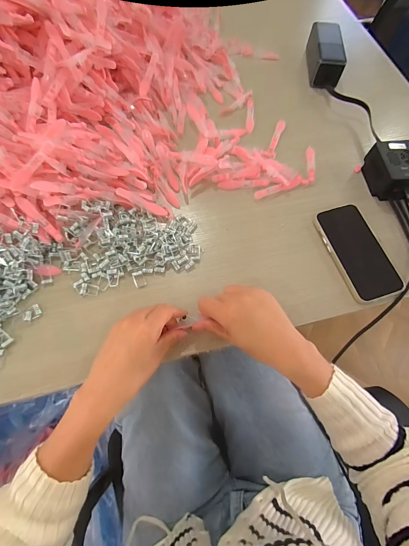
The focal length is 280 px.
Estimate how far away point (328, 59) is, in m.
0.53
